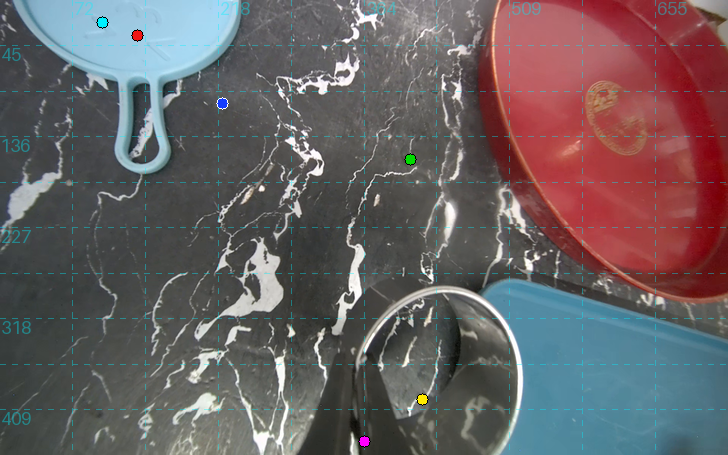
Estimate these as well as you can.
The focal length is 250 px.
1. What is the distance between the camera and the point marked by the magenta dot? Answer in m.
0.061 meters.
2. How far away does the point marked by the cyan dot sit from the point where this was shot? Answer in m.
0.153 meters.
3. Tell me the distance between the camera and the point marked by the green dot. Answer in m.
0.185 meters.
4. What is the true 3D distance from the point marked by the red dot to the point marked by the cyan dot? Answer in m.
0.020 meters.
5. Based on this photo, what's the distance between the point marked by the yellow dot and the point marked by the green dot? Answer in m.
0.146 meters.
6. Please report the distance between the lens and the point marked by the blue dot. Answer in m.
0.164 meters.
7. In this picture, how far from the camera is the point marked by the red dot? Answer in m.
0.156 meters.
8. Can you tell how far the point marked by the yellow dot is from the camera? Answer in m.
0.154 meters.
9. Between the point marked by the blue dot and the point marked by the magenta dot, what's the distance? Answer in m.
0.182 meters.
